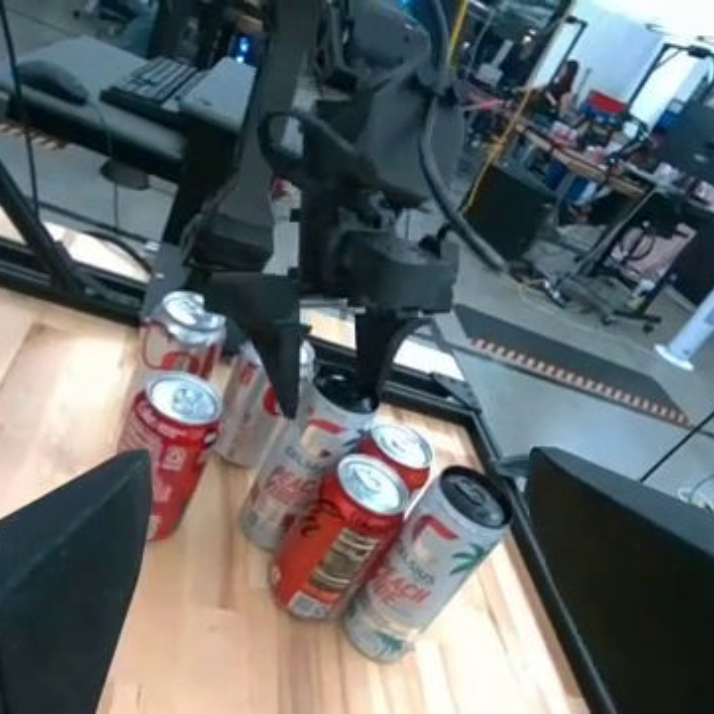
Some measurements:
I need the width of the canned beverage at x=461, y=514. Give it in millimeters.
51 millimeters.
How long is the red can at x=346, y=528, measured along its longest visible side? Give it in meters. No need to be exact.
0.13 meters.
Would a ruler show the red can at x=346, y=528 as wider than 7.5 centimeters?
Nope.
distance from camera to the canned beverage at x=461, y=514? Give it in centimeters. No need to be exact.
41 centimeters.
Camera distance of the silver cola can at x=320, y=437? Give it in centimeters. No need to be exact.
46 centimeters.
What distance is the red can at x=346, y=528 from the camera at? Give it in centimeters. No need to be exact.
43 centimeters.
